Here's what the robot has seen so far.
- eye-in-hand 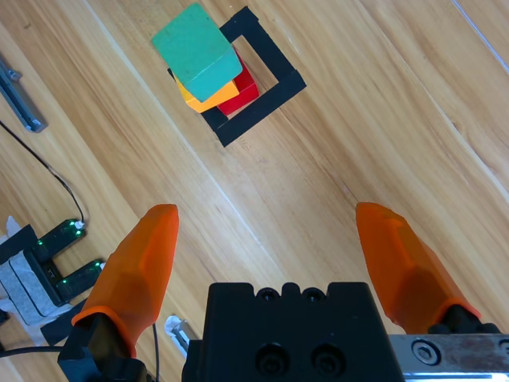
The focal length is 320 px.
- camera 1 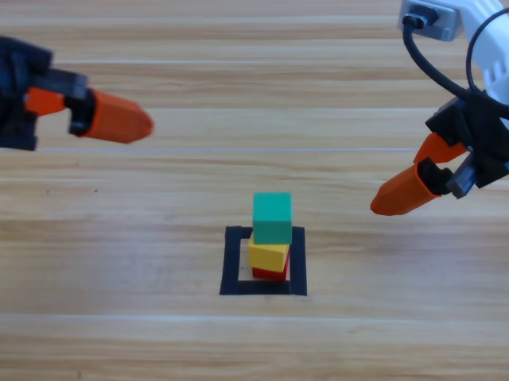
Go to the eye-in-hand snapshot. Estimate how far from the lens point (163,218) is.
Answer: Approximately 119 mm
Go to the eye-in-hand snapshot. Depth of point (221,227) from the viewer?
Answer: Approximately 324 mm
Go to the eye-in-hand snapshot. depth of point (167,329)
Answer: Approximately 324 mm
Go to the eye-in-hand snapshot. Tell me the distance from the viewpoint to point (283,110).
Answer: Approximately 315 mm
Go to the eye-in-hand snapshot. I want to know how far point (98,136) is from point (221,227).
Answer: Approximately 165 mm
